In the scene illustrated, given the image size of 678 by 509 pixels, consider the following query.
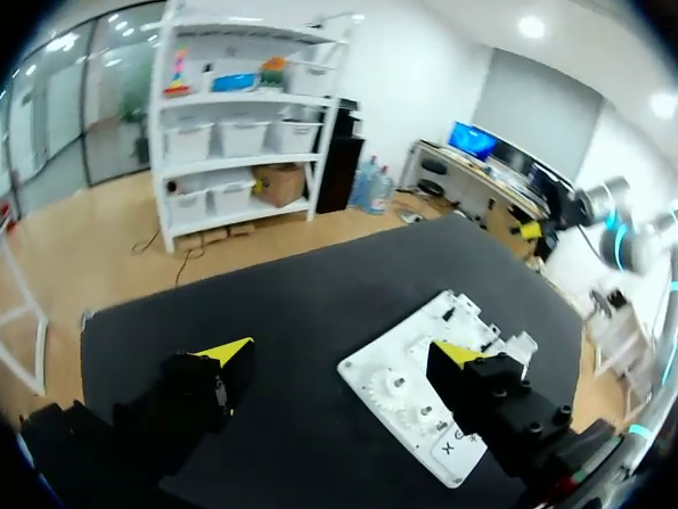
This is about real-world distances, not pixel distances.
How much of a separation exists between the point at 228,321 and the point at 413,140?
2.853m

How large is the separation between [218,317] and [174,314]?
0.229ft

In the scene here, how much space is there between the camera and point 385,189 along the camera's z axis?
82.68 inches

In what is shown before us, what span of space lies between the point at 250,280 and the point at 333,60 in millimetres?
1844

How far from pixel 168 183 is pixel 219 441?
1375 millimetres

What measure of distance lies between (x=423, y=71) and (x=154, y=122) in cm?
251.5

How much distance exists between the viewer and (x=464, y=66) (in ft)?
6.656

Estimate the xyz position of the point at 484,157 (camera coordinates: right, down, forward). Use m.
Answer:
(1.850, -1.234, 2.464)

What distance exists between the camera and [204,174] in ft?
4.362

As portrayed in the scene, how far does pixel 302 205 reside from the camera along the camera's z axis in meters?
1.764

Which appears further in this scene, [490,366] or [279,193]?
[279,193]

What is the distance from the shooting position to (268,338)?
1.000 ft

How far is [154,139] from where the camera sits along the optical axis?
33.46 inches

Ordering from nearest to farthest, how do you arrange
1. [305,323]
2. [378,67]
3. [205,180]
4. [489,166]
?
[305,323] < [205,180] < [378,67] < [489,166]

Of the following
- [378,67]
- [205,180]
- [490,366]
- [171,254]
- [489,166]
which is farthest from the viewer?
[489,166]

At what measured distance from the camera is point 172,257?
1.229 metres

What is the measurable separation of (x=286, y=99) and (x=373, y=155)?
54.80 inches

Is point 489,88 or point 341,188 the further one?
point 489,88

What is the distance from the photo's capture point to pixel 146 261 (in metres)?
1.136

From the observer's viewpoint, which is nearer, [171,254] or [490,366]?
[490,366]

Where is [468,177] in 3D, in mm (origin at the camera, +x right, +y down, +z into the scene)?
(1697, -1017, 2700)

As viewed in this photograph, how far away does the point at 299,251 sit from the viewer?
156.4 cm

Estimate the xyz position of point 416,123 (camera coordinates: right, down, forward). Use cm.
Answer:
(89.2, -151.5, 237.7)
